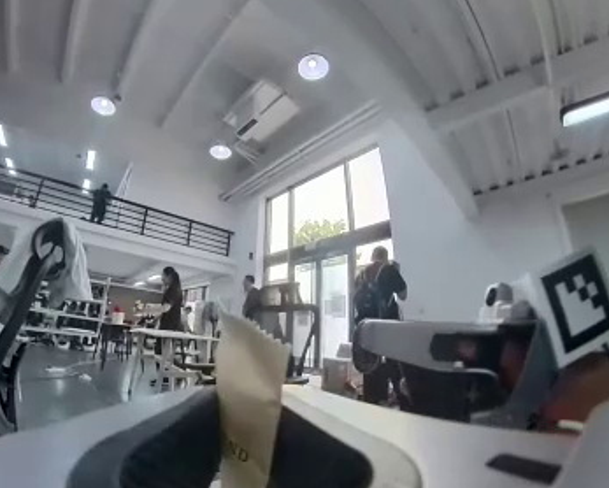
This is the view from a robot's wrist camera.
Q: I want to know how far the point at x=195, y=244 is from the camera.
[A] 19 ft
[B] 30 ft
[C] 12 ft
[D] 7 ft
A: A
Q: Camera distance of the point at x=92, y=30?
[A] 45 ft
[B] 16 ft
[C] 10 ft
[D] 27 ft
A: C
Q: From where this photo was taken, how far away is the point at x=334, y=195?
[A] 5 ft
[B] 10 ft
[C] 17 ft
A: C
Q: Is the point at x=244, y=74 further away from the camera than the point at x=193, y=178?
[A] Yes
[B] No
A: B
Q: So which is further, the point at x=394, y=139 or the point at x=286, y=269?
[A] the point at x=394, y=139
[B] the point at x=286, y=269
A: B
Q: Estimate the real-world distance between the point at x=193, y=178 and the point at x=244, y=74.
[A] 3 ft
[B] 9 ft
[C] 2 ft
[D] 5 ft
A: B
